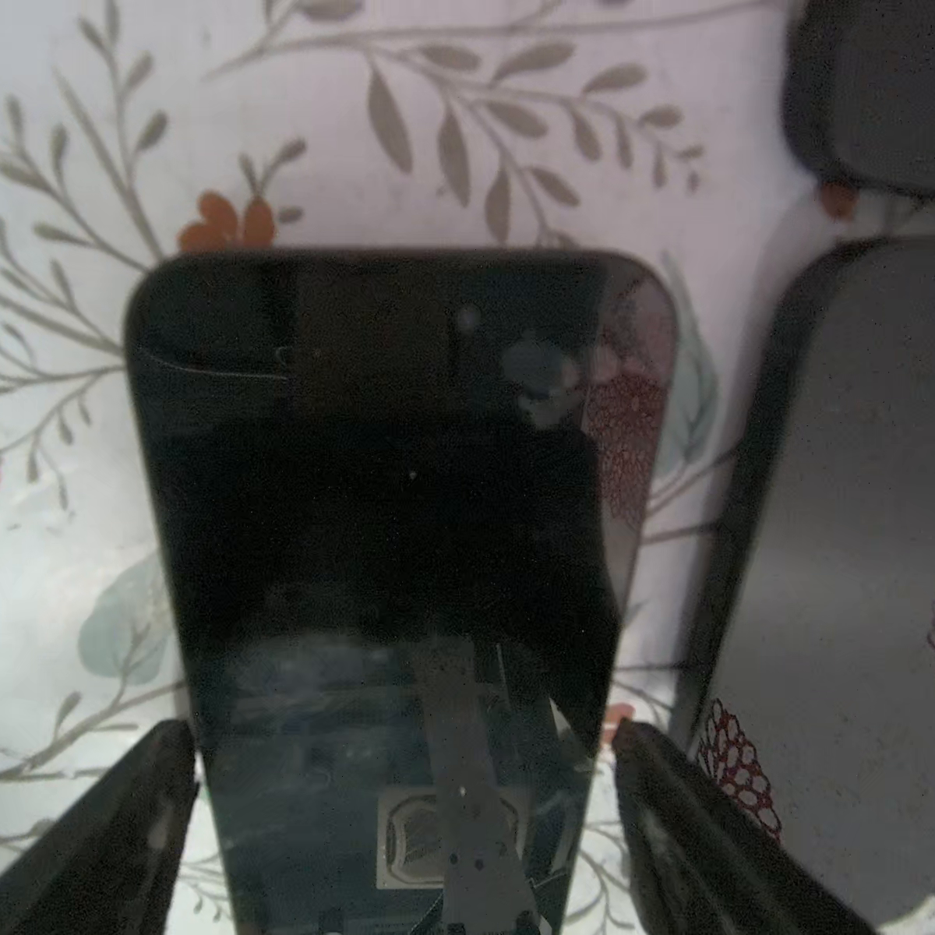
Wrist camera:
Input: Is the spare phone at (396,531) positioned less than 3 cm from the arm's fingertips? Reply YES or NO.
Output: NO
